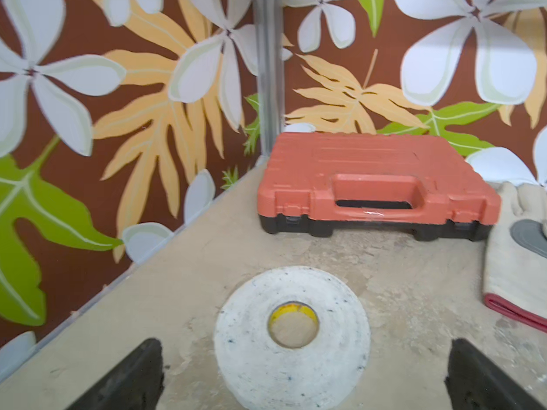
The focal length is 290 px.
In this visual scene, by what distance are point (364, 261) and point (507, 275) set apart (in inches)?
5.31

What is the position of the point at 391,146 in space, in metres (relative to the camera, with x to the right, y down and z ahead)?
(0.168, -0.078, 0.396)

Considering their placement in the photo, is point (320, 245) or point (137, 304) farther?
point (320, 245)

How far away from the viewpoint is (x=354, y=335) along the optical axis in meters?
0.228

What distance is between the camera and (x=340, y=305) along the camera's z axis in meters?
0.251

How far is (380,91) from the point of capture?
0.480 meters

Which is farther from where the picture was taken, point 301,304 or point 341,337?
point 301,304

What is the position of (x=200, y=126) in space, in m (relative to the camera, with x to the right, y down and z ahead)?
(-0.101, -0.107, 0.431)

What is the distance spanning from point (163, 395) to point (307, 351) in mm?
102

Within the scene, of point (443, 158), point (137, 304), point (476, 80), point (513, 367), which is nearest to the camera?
point (513, 367)

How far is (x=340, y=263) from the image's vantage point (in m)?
0.303

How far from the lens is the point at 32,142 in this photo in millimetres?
259

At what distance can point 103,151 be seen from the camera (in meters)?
0.313

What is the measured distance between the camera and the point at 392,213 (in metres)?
0.301

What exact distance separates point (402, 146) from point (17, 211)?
42.0 cm

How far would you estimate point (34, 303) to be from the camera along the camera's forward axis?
0.292 meters

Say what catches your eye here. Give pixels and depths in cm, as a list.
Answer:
- case (374, 185): 32.8 cm
- tabletop (410, 294): 26.5 cm
- tape (292, 380): 20.7 cm

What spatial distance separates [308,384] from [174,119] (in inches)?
12.54
